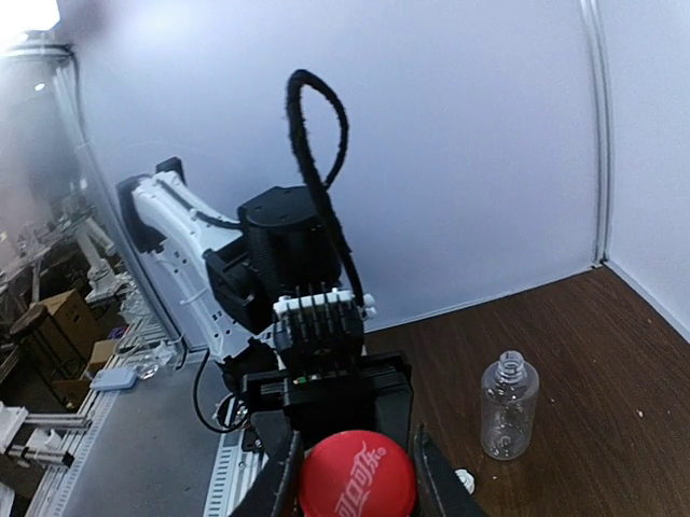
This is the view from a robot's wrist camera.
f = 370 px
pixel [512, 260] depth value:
72.9 cm.
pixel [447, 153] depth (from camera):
62.4 cm.
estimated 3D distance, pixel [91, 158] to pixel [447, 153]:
67.7 cm.
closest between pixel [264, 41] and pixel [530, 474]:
Pixel [530, 474].
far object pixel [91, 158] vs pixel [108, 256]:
Pixel [108, 256].
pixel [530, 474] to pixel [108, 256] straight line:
141.1 cm.
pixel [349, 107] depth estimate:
58.0 cm.
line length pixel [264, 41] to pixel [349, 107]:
18.4 cm.
